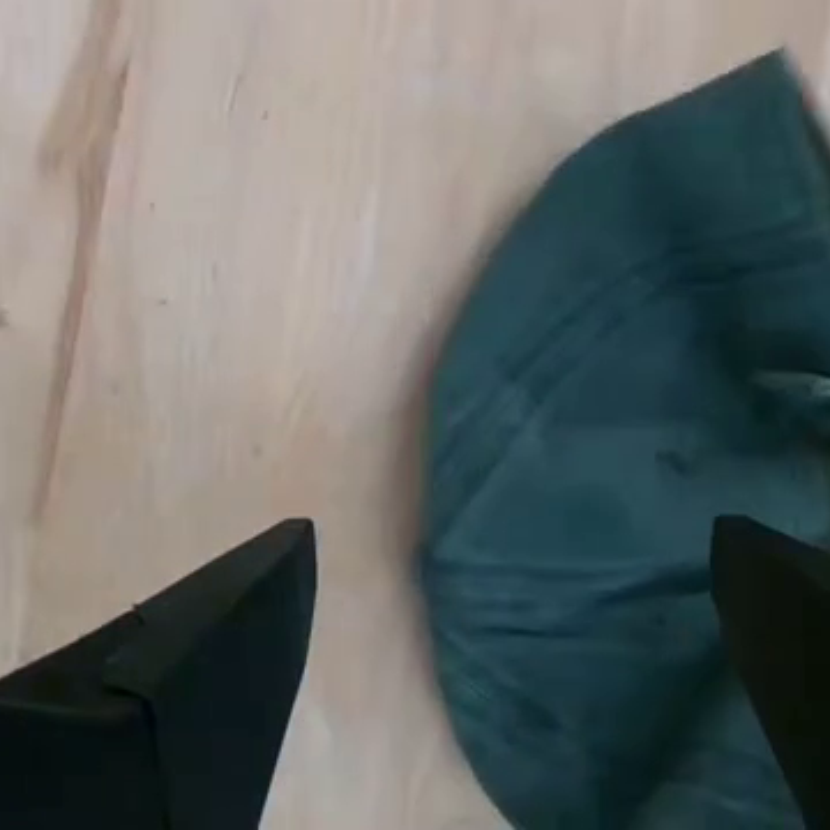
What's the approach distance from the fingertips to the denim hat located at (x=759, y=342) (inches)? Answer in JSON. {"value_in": 3.4}
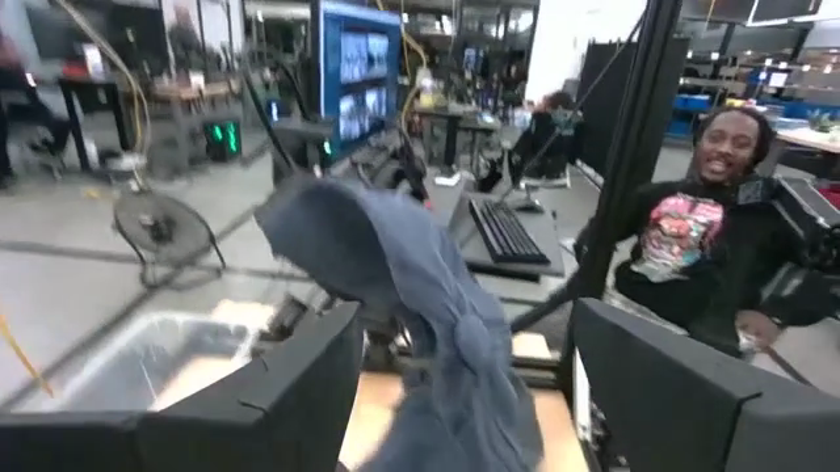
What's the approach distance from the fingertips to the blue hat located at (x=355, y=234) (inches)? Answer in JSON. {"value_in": 3.7}
